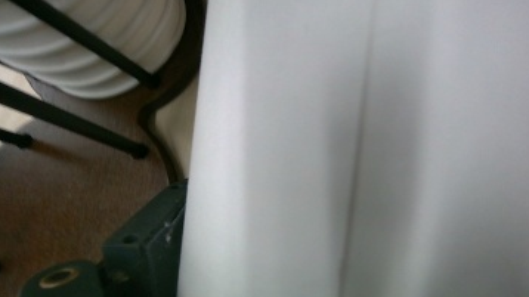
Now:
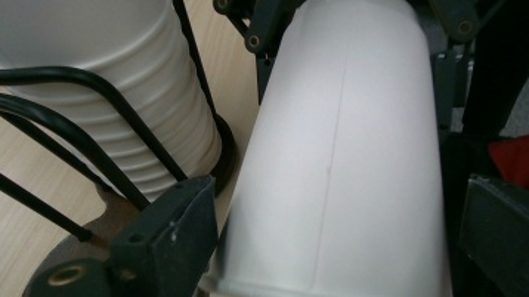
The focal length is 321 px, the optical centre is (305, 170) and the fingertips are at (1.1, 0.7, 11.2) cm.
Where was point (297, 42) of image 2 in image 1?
out of view
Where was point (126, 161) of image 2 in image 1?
[52, 61]
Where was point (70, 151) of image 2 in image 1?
out of view
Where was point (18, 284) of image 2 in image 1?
out of view
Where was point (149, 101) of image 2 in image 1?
out of view
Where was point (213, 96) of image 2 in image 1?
out of view
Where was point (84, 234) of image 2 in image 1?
[23, 140]
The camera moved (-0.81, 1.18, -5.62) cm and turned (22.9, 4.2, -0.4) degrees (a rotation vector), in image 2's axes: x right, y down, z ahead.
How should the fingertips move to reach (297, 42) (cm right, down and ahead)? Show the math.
In image 1: out of view, so can't triangulate
Estimated depth ≈ 10.3 cm
Right of the camera = (x − centre x) × depth ÷ focal length = (297 − 305) × 10.3 ÷ 321 = -0.3 cm
Down from the camera = (y − centre y) × depth ÷ focal length = (42 − 170) × 10.3 ÷ 321 = -4.1 cm
From the fingertips = (right, down, depth) − fingertips = (-0.3, -4.1, 10.3) − (1.1, 0.7, 11.2) = (-1.4, -4.8, -0.9) cm
Would the fingertips close on that exact spot? no
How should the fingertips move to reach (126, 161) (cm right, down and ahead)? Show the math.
In image 1: (52, 61)
Lens distortion: small
Without the rotation = (52, 61) rotated by (-22.9, -4.2, 0.4) degrees = (27, 189)
Parallax in x = 27 − 126 = -99 px
Pixels from centre = 27 − 305 = -278 px
Depth = (focal length × move right − pixels from centre × move ahead) ÷ parallax = (321 × (-0.81) − (-278) × (-5.62)) ÷ (-99) = (-260.01 − 1562.36) ÷ (-99) = -1822.37 ÷ (-99) = 18.4 cm
Right of the camera = (x − centre x) × depth ÷ focal length = (126 − 305) × 18.4 ÷ 321 = -10.3 cm
Down from the camera = (y − centre y) × depth ÷ focal length = (161 − 170) × 18.4 ÷ 321 = -0.5 cm
From the fingertips = (right, down, depth) − fingertips = (-10.3, -0.5, 18.4) − (1.1, 0.7, 11.2) = (-11.4, -1.2, 7.2) cm
Would the fingertips close on that exact spot? no
